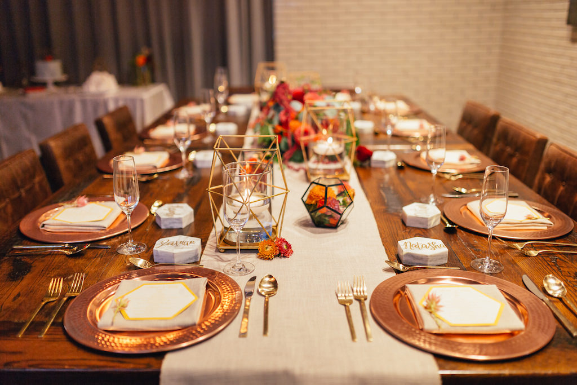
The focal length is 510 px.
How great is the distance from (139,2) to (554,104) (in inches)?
154

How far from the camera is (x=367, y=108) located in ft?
10.4

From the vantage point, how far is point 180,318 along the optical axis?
955 millimetres

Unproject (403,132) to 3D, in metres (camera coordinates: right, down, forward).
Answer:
(0.58, -0.30, 2.57)

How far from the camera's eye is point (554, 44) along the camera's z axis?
3.96 m

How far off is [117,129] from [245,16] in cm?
278

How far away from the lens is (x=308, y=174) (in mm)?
1886

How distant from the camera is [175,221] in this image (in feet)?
4.72

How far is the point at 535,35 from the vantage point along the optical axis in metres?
4.32

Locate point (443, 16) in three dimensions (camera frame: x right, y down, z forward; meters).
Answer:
(1.53, -1.73, 5.04)

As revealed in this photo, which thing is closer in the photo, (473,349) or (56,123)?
(473,349)

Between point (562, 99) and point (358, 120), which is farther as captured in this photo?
point (562, 99)

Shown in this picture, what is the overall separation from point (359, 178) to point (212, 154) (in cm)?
62

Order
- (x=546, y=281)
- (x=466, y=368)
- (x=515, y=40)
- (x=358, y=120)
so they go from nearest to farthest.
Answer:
(x=466, y=368) < (x=546, y=281) < (x=358, y=120) < (x=515, y=40)

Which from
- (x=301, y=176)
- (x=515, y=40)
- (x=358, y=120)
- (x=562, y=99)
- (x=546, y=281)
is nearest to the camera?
(x=546, y=281)

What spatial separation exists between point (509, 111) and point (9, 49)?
4958 mm

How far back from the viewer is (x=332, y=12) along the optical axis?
503 cm

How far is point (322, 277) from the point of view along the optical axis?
115 cm

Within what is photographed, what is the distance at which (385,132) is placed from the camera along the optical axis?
2.63 m

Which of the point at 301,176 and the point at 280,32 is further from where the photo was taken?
the point at 280,32

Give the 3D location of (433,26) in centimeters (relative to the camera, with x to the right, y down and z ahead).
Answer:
(143, -164, 507)

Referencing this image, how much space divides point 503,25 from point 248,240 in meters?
4.66

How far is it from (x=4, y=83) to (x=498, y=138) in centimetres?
482
